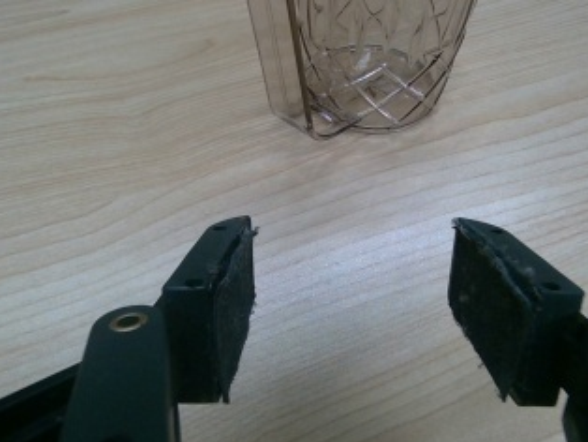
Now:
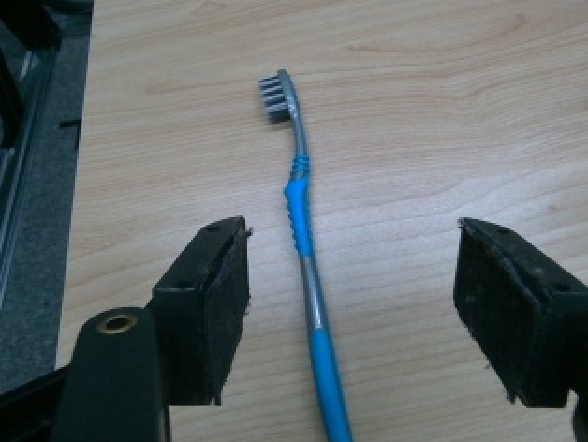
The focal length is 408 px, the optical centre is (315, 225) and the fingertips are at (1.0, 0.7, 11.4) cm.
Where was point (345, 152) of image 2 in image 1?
out of view
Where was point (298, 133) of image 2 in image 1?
out of view
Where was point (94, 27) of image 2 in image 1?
out of view
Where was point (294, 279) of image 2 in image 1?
out of view
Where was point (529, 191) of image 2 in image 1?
[187, 199]
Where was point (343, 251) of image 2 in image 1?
out of view
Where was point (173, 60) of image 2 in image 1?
out of view
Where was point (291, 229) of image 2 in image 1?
out of view
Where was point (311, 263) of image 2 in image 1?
out of view
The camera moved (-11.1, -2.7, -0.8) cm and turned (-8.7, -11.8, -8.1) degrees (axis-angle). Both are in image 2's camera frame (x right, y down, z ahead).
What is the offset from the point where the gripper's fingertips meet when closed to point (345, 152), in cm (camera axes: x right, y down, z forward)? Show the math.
In image 1: out of view, so can't triangulate
Estimated depth ≈ 20.0 cm
Right of the camera = (x - centre x) * depth / focal length = (345 - 315) * 20.0 / 408 = 1.5 cm
Down from the camera = (y - centre y) * depth / focal length = (152 - 225) * 20.0 / 408 = -3.6 cm
From the fingertips = (right, down, depth) - fingertips = (1.5, -3.6, 20.0) - (1.0, 0.7, 11.4) = (0.5, -4.3, 8.6) cm
Between the fingers? no
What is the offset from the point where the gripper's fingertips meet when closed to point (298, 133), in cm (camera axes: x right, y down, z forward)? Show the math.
In image 1: out of view, so can't triangulate
Estimated depth ≈ 19.7 cm
Right of the camera = (x - centre x) * depth / focal length = (298 - 315) * 19.7 / 408 = -0.8 cm
Down from the camera = (y - centre y) * depth / focal length = (133 - 225) * 19.7 / 408 = -4.4 cm
From the fingertips = (right, down, depth) - fingertips = (-0.8, -4.4, 19.7) - (1.0, 0.7, 11.4) = (-1.8, -5.1, 8.3) cm
Between the fingers? no
